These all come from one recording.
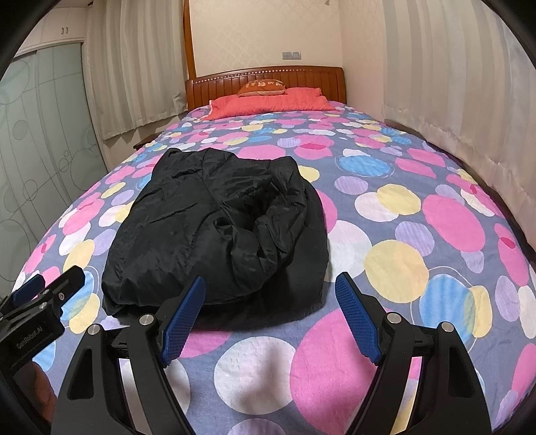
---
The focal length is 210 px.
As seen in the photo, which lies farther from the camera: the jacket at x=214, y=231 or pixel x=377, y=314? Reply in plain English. the jacket at x=214, y=231
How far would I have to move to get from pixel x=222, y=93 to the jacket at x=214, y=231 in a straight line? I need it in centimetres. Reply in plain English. roughly 188.2cm
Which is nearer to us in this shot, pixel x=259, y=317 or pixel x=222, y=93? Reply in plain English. Pixel x=259, y=317 sits closer.
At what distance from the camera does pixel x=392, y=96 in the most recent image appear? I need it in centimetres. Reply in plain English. I'd say 74.6cm.
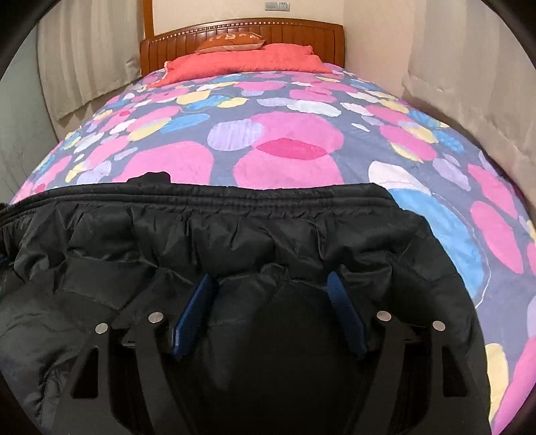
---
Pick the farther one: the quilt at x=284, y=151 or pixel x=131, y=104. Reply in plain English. The more distant is pixel x=131, y=104.
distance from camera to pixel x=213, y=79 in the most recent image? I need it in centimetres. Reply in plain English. It's 68.6cm away.
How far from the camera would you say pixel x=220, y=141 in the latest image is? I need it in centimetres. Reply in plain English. Roughly 25.6cm.
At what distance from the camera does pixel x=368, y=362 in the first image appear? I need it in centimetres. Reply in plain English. 15.4cm, roughly.
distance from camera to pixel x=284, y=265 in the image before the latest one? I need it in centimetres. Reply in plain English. Its depth is about 21.1cm.
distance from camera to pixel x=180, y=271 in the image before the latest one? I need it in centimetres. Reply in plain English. Roughly 14.6cm.
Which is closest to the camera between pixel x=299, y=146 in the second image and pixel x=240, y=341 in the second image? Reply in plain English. Going with pixel x=240, y=341 in the second image.
